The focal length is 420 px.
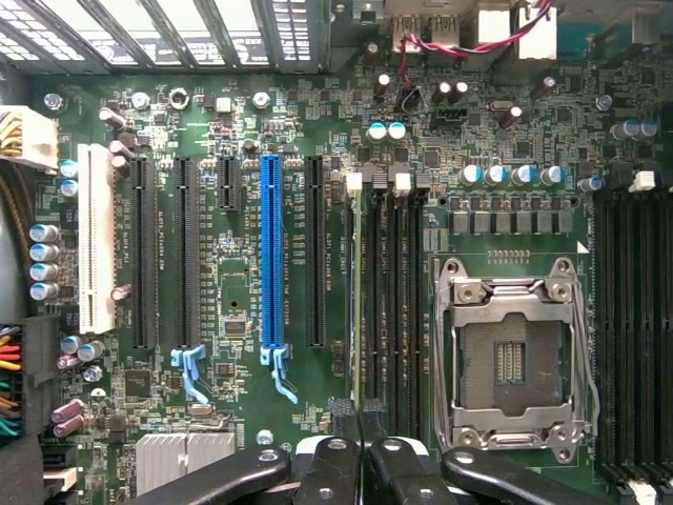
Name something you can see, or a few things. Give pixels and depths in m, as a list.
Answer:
- empty processor socket [509, 357]: 0.204 m

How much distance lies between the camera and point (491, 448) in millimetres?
202

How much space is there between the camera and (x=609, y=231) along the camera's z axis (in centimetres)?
20.7

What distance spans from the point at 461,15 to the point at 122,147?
167 millimetres

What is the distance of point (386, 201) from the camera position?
0.653 feet

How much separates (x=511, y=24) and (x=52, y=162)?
0.723 ft

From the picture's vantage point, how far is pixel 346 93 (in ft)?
0.673

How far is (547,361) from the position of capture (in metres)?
0.205

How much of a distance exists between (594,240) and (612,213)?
0.052ft

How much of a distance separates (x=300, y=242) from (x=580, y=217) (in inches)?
5.61

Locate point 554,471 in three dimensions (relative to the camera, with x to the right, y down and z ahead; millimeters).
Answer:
(111, 109, 208)

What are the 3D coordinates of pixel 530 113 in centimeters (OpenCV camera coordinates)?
(9.8, -7.3, 20.8)

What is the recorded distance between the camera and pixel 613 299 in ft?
0.680

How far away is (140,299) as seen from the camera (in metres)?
0.195

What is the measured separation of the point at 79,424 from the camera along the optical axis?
0.651 ft
